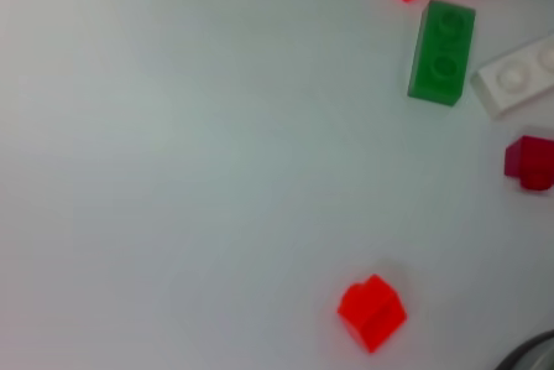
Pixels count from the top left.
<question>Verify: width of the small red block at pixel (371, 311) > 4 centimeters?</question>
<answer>no</answer>
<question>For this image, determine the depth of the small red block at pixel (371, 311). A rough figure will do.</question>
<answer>It's roughly 22 centimeters from the lens.</answer>
